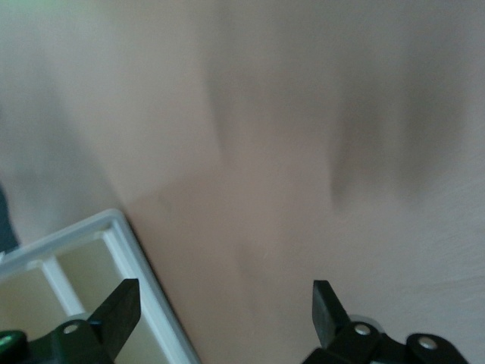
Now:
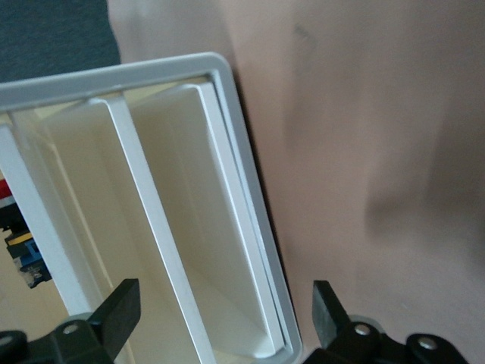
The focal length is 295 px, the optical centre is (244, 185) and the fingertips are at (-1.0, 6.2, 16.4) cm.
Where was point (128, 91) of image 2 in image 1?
[56, 250]
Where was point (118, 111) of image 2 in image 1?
[51, 265]
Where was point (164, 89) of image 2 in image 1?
[79, 242]
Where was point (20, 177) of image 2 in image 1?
out of view
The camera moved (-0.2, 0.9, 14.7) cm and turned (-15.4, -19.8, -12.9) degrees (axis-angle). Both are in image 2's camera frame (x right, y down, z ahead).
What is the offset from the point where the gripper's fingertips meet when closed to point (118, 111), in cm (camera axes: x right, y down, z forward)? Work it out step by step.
Match in image 1: (51, 265)
Lens distortion: small
With the camera's turn undone = (51, 265) rotated by (15.4, 19.8, 12.9) degrees = (173, 151)
Disparity in x = 173 - 118 = 55 px
Pixels from centre = 173 - 244 = -71 px
Depth = (focal length * move right - pixels from centre * move ahead) / disparity = (295 * (-0.2) - (-71) * 14.7) / 55 = (-59 - (-1043.7)) / 55 = 984.7 / 55 = 17.9 cm
Right of the camera = (x - centre x) * depth / focal length = (118 - 244) * 17.9 / 295 = -7.6 cm
Down from the camera = (y - centre y) * depth / focal length = (111 - 185) * 17.9 / 295 = -4.5 cm
Offset = (right, down, depth) - fingertips = (-7.6, -4.5, 17.9) - (-1.0, 6.2, 16.4) = (-6.6, -10.7, 1.5) cm
Between the fingers? no
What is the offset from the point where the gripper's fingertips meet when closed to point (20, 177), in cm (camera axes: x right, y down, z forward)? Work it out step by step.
Match in image 1: out of view, so can't triangulate
Estimated depth: about 16.6 cm
Right of the camera: about -12.8 cm
Down from the camera: about -0.5 cm
Offset = (right, down, depth) - fingertips = (-12.8, -0.5, 16.6) - (-1.0, 6.2, 16.4) = (-11.8, -6.7, 0.2) cm
Between the fingers? no
